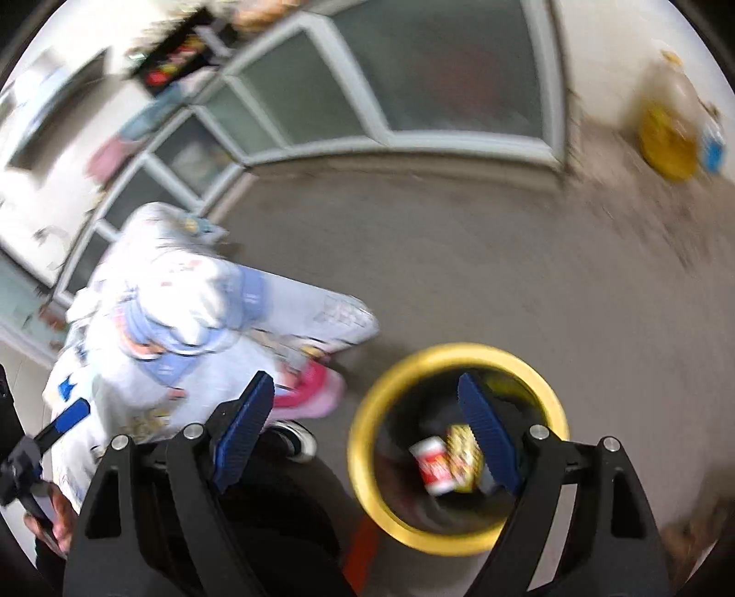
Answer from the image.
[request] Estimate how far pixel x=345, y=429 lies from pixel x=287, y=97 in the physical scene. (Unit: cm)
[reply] 117.4
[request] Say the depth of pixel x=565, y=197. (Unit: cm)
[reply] 66.4
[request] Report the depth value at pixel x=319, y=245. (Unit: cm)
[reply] 100.9
